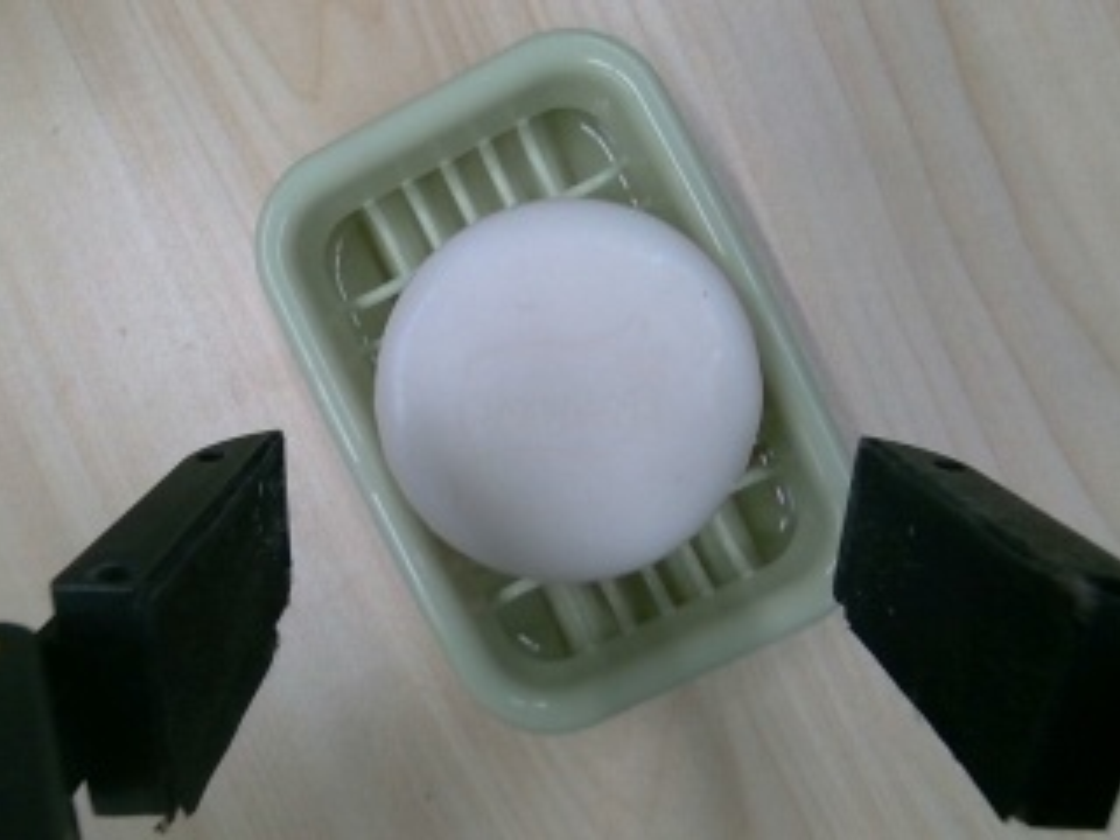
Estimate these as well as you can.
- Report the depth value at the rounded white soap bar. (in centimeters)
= 12.1
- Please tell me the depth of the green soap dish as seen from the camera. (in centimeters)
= 15.7
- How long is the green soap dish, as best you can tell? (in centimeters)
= 12.0
